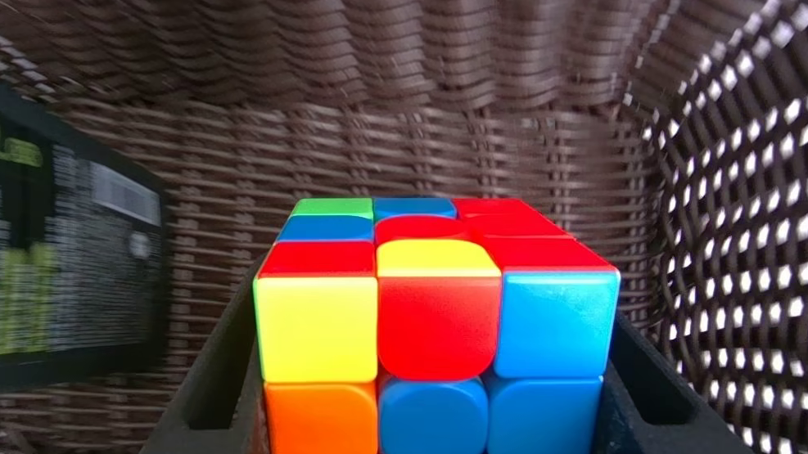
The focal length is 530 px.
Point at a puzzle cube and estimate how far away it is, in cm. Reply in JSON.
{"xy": [431, 411], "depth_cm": 9.4}
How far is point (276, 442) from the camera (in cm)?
9.5
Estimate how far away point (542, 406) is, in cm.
9.4
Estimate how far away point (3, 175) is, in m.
0.11
